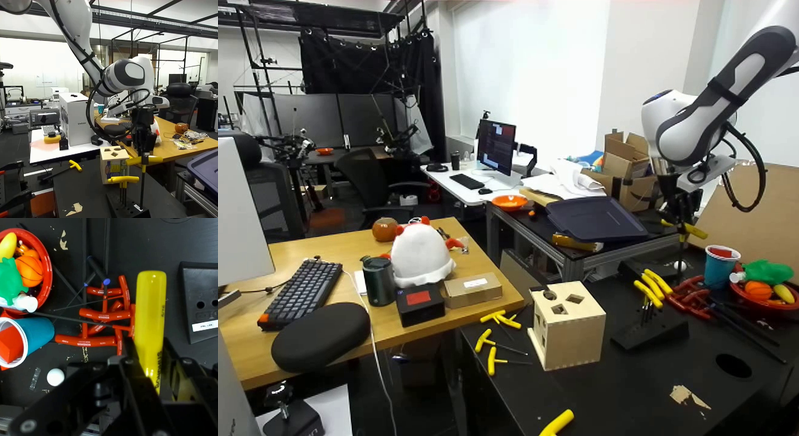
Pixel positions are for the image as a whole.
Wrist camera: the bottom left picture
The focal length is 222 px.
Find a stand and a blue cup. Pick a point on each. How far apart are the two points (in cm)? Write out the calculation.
Stand: at (193, 314), depth ≈ 36.3 cm
Blue cup: at (38, 333), depth ≈ 45.5 cm
Difference in the image plane ≈ 28.3 cm
Depth difference = 45.5 - 36.3 = 9.2 cm
Straight-line distance = √(difference in the image plane² + depth difference²) = √(28.3² + 9.2²) = 29.8 cm
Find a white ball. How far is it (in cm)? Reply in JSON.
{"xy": [55, 377], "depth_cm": 50.8}
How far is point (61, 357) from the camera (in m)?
0.528
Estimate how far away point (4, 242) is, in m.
0.433
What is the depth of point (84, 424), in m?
0.109
